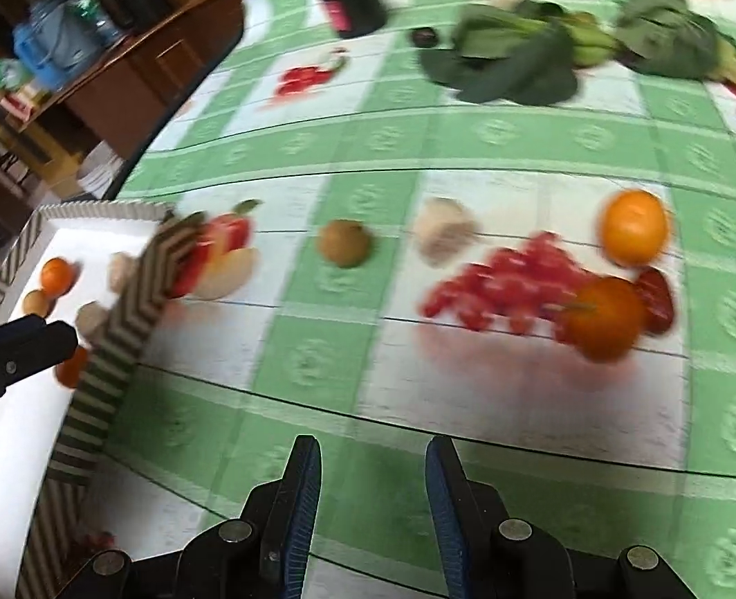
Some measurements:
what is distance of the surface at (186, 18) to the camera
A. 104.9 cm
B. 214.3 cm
A
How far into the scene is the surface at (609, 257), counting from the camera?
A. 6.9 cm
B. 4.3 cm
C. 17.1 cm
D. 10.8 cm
C
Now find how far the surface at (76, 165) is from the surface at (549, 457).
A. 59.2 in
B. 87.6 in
B
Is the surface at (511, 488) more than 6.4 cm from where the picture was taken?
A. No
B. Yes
B
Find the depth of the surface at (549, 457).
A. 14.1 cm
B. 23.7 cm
A
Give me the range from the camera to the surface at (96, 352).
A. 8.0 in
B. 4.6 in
A
